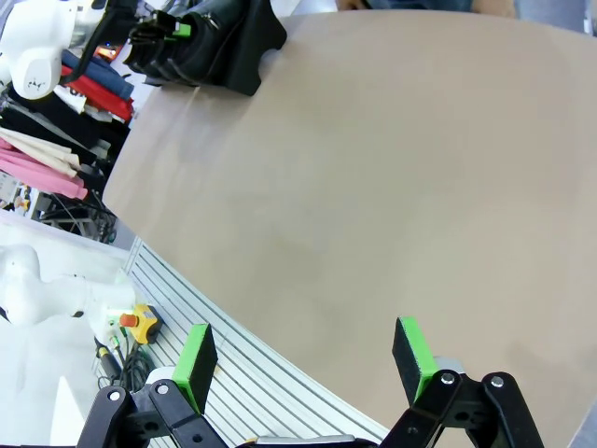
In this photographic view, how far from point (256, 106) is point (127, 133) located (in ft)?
4.863

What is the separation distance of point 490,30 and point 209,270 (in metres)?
0.606

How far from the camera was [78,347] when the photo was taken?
6.147ft

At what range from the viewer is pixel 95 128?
1.509 m

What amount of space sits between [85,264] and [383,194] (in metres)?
1.933

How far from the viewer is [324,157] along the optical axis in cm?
49.7

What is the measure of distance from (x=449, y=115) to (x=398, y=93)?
0.288 feet

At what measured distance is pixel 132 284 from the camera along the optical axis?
0.939 meters

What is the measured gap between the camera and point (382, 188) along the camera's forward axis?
432 millimetres

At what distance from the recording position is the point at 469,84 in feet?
1.290

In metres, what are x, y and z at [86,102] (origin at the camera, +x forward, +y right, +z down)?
(1.419, -1.093, -0.670)

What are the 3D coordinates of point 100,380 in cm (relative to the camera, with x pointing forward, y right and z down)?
(89.9, -64.4, 48.1)

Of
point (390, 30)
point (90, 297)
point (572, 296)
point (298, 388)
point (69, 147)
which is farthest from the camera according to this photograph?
point (69, 147)

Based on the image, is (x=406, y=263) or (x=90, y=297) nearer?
(x=406, y=263)

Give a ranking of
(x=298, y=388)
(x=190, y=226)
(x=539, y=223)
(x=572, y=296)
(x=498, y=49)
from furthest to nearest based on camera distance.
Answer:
(x=190, y=226) > (x=298, y=388) > (x=498, y=49) > (x=539, y=223) > (x=572, y=296)

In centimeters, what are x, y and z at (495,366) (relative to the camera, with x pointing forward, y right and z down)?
(29.9, 21.0, 14.2)

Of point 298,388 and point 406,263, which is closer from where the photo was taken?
point 406,263

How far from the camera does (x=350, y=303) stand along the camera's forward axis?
1.363 ft

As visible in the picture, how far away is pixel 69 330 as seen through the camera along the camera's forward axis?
1.803 metres

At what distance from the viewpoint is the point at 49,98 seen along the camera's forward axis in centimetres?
123.2

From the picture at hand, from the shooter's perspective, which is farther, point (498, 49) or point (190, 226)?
point (190, 226)

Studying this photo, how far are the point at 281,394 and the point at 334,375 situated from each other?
9.21 inches

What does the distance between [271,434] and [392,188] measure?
49.5cm
